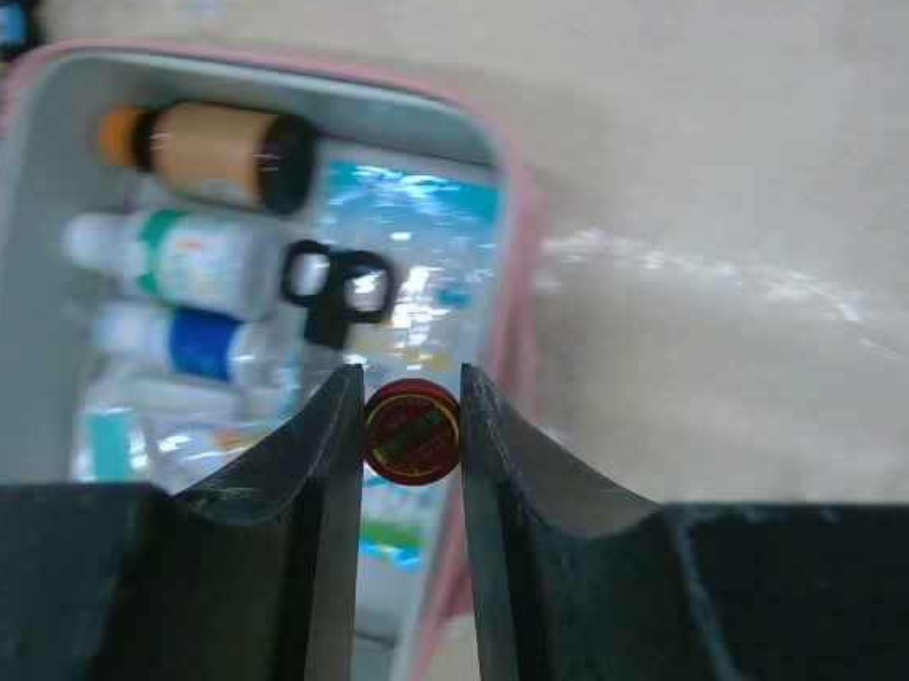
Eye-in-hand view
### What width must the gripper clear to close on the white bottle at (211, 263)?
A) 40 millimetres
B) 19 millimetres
A)

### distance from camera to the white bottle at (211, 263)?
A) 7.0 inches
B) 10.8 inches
B)

